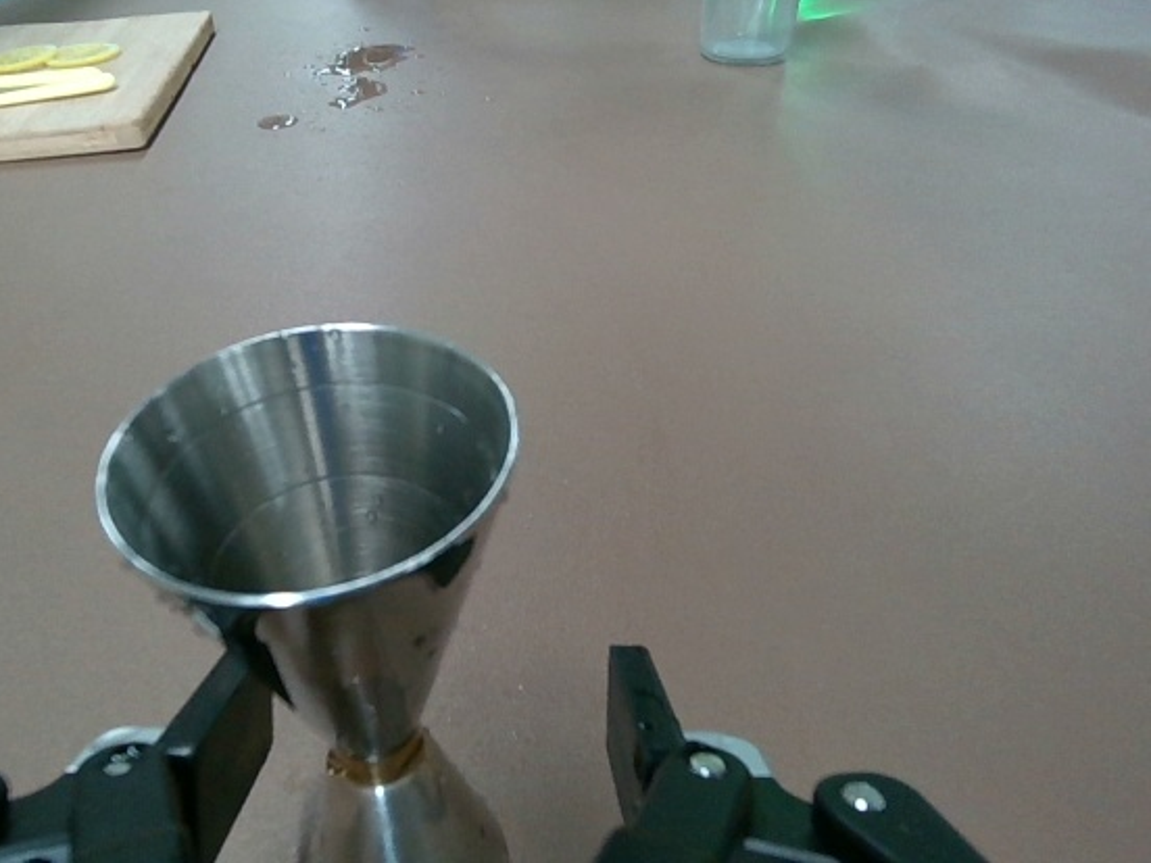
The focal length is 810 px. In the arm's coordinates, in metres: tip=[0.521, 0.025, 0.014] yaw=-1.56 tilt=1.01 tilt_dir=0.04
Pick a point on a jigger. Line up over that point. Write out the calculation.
Jigger: at (315, 490)
Where the gripper would land: (440, 676)
Gap right in the picture ~ -0.011 m
Gap up in the picture ~ -0.010 m, after correcting for the viewing angle (in raw pixels, the point is above the landing spot)
Picture right, in the arm's axes = (cos(yaw), sin(yaw)) = (cos(-1.56), sin(-1.56)) = (0.011, -1.000)
Picture up, in the arm's axes = (-sin(yaw), cos(yaw)) = (1.000, 0.011)
Move = gap right * picture right + gap up * picture up = -0.011 * (0.011, -1.000) + (-0.010) * (1.000, 0.011) = (-0.010, 0.011) m
New position = tip + move = (0.521, 0.025) + (-0.010, 0.011) = (0.511, 0.036) m
Length of the move = sqrt((-0.010)**2 + 0.011**2) = 0.015 m
Lined up already (within 0.02 m)? 0.015 < 0.02, so yes
